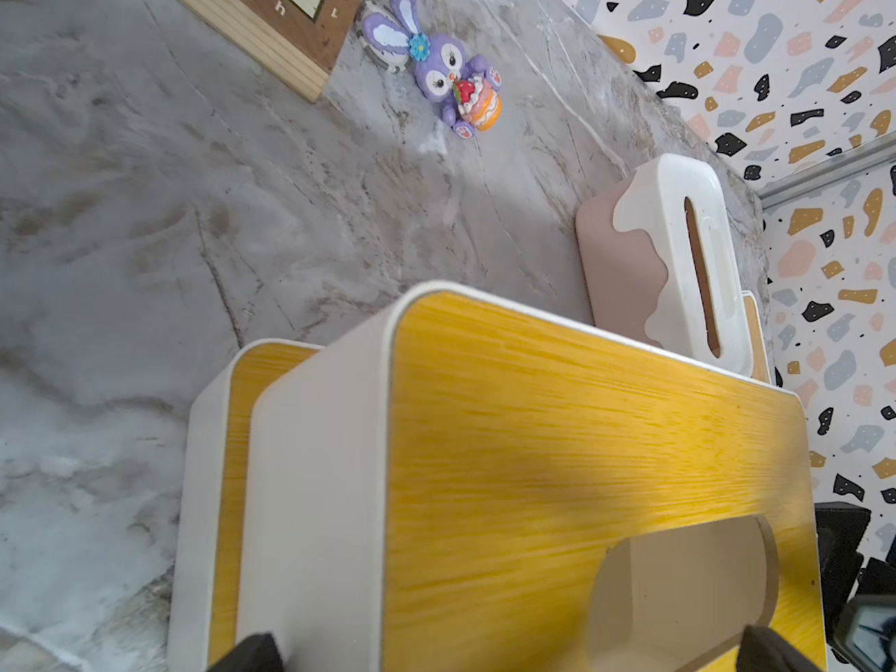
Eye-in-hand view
From the hand's current position, the small purple bunny toy at (460, 82) is to the left.
For the jaws to point directly at the small purple bunny toy at (460, 82), the camera frame direction is up.
For the fingertips to be even with the small purple bunny toy at (460, 82), the arm must advance 29.3 centimetres.
